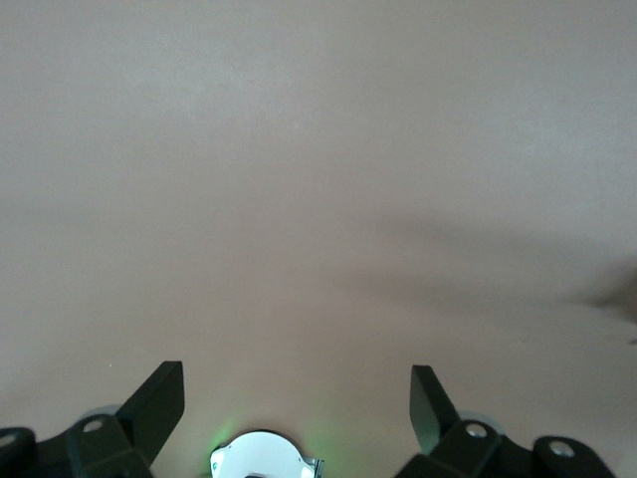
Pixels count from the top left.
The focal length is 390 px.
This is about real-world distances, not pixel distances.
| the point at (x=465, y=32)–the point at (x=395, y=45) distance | 9 cm |
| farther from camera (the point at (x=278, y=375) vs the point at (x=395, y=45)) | the point at (x=278, y=375) |
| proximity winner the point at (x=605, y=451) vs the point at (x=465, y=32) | the point at (x=465, y=32) |
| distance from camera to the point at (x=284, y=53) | 51 cm |
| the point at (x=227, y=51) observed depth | 52 cm |
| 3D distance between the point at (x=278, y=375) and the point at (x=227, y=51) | 49 cm |
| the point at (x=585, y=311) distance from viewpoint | 58 cm |
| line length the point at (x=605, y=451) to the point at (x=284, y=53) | 81 cm |
